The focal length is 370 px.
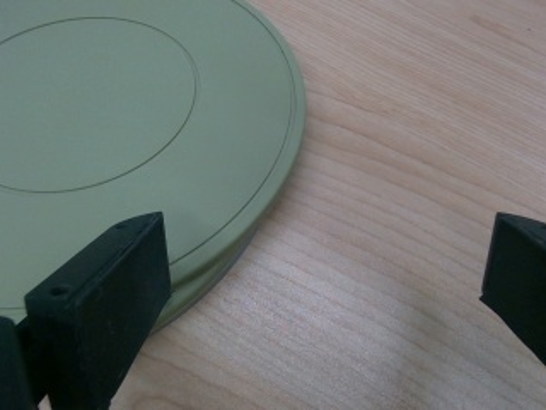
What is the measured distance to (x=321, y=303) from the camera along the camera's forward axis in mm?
116

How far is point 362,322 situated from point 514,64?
0.148 meters

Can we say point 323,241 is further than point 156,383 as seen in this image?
Yes

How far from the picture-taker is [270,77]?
13.3 centimetres

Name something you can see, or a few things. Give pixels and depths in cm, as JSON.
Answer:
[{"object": "plate", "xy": [104, 146], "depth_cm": 11.2}]

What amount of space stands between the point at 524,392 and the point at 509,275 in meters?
0.050

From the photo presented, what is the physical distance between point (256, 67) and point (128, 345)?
0.102m

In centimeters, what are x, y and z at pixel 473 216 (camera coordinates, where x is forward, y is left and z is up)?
(13.2, -7.4, -0.4)

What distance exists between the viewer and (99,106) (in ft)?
0.396

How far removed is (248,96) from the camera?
0.415 ft

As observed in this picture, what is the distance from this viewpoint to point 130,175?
0.349 feet

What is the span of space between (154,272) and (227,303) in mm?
39

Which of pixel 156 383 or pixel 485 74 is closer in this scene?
pixel 156 383

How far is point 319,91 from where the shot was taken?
159 millimetres

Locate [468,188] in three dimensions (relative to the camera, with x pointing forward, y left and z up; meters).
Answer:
(0.137, -0.075, 0.006)

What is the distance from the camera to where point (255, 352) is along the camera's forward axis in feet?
0.360

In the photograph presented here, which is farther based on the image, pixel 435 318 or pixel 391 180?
pixel 391 180

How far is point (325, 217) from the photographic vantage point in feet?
0.427
